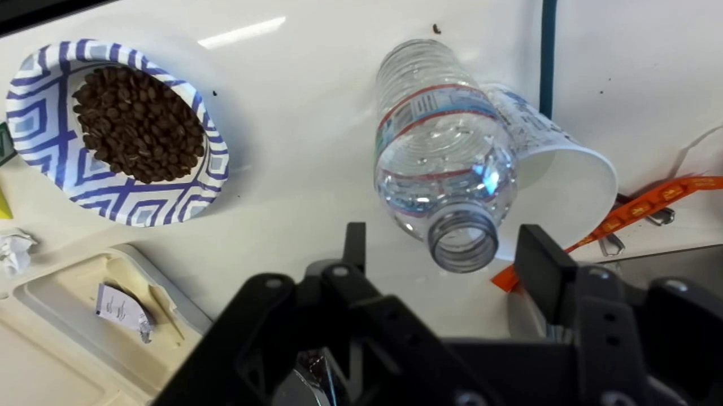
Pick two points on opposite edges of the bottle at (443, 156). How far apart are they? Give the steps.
Actual size ~ 6.1 cm
Edges: (375, 156), (514, 156)
Size in the image = 514 - 375 = 139 px
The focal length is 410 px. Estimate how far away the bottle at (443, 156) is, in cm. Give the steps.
Distance = focal length * actual size / size in the image = 410 * 6.1 / 139 = 18.0 cm
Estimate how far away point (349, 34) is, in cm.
29.7
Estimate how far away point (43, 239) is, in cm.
40.8
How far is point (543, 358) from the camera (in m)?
0.091
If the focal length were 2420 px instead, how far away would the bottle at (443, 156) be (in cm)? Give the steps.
Distance = focal length * actual size / size in the image = 2420 * 6.1 / 139 = 106.2 cm
